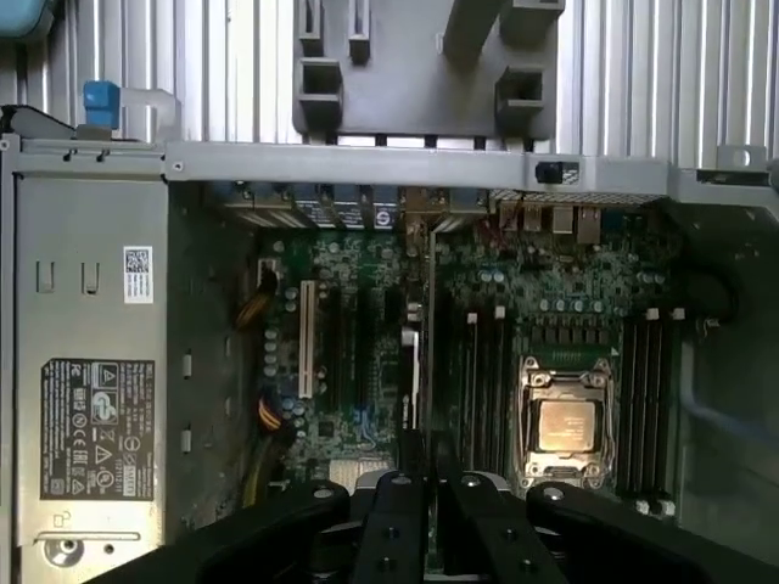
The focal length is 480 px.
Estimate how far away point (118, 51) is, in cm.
36.8
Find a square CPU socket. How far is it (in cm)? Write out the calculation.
Location: (566, 422)
Opposite edges: (538, 426), (595, 426)
Apparent size = 595 - 538 = 57 px
Physical size ≈ 4.5 cm
Distance from the camera = focal length * physical size / apparent size = 480 * 4.5 / 57 = 37.9 cm
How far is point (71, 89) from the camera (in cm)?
36.7
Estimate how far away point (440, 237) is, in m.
0.363
